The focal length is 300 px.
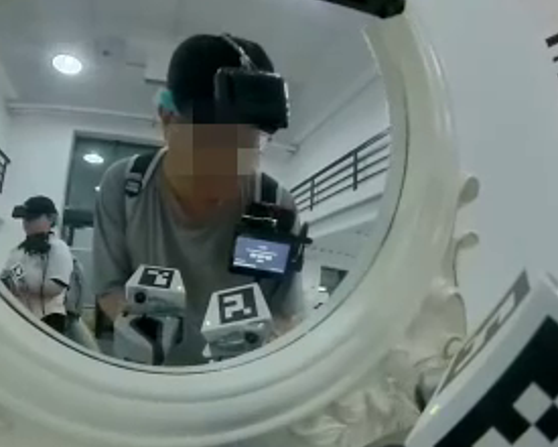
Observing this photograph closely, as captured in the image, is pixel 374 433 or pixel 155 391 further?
pixel 374 433

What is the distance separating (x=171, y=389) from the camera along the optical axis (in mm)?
169

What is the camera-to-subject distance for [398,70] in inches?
14.14

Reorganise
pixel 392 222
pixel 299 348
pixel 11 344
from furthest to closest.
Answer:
pixel 392 222, pixel 299 348, pixel 11 344

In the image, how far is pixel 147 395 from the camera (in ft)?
0.519

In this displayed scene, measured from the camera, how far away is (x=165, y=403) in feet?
0.528

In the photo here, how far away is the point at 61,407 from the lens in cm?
13.1

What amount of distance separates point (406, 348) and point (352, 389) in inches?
2.80

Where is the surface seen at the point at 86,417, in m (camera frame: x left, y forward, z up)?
(0.117, 0.136, -0.114)

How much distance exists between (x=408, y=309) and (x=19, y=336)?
0.303 meters

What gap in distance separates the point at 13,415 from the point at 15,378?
3.1 cm

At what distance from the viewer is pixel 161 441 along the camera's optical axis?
0.153 meters

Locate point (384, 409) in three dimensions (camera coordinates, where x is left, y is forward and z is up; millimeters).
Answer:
(-104, 244, -159)

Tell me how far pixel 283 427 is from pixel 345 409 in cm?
6.6

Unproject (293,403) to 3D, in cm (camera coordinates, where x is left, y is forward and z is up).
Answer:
(-1.5, 19.9, -12.8)

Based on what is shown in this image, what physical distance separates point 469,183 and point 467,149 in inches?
5.29

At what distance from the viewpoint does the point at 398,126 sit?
34.5 centimetres

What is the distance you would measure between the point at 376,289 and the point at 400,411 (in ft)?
0.388

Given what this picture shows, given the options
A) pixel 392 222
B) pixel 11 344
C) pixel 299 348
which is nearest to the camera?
pixel 11 344

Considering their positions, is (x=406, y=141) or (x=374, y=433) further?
(x=406, y=141)

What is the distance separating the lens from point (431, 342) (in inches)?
11.32

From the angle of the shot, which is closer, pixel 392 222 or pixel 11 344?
pixel 11 344

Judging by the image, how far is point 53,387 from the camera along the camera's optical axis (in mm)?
133
